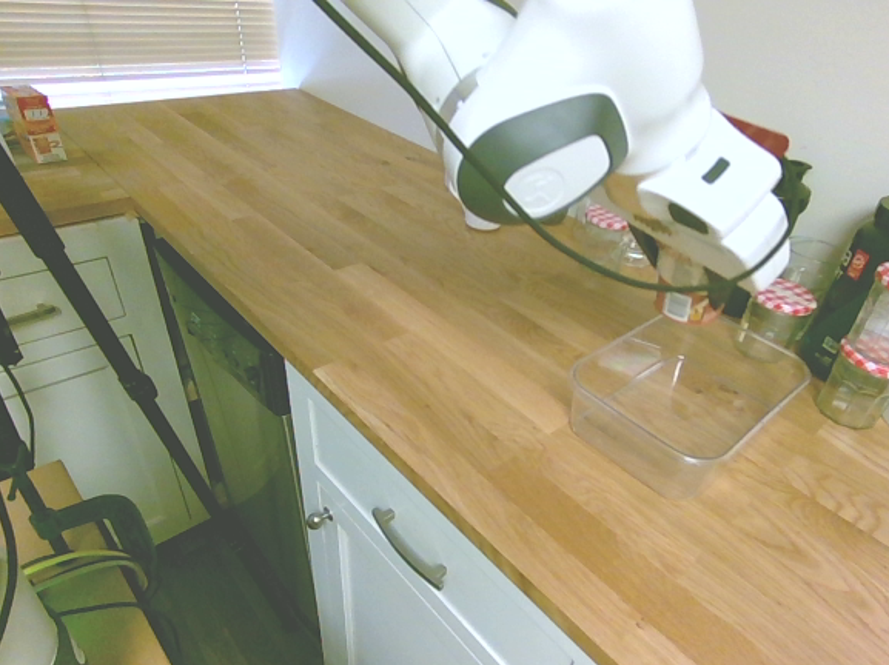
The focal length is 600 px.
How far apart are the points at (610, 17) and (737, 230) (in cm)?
17.2
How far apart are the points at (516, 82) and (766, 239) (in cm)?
21.0
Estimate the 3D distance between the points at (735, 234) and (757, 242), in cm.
1.8
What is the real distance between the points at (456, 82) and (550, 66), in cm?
7.1
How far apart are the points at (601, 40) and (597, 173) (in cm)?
7.4
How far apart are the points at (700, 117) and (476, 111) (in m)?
0.150
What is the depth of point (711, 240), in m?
0.461
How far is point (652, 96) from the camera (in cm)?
36.1
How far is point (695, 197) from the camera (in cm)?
40.9
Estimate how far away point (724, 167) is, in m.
0.408
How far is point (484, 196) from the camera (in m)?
0.379
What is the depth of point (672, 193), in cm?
41.6
